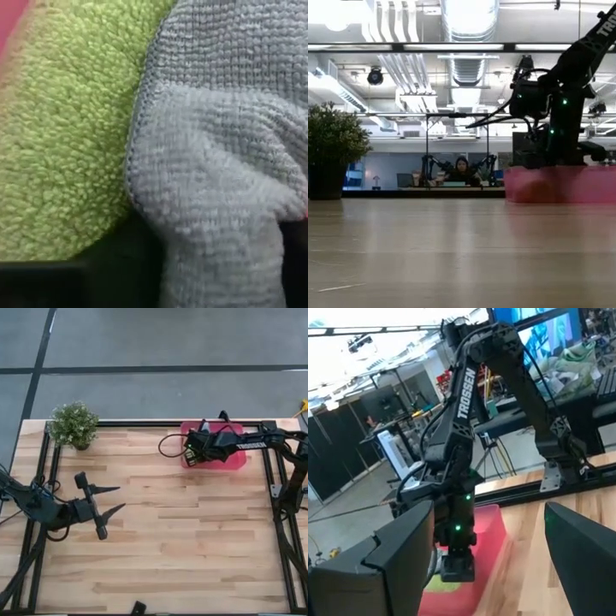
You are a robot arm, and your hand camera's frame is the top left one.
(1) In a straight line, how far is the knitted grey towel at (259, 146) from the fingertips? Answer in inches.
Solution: 1.6
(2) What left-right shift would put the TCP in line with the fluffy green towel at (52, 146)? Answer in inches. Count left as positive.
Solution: 1.9
